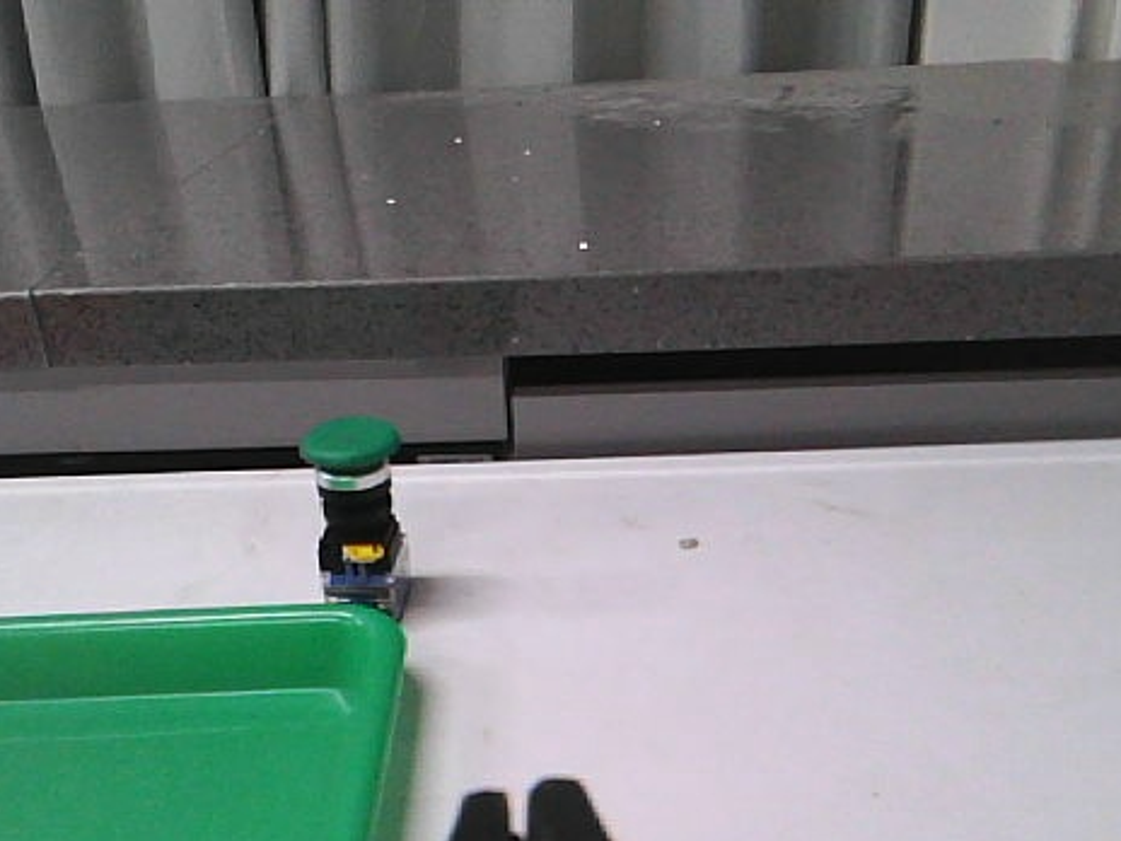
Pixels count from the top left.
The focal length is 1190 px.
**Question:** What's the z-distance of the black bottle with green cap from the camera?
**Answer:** 46.0 cm

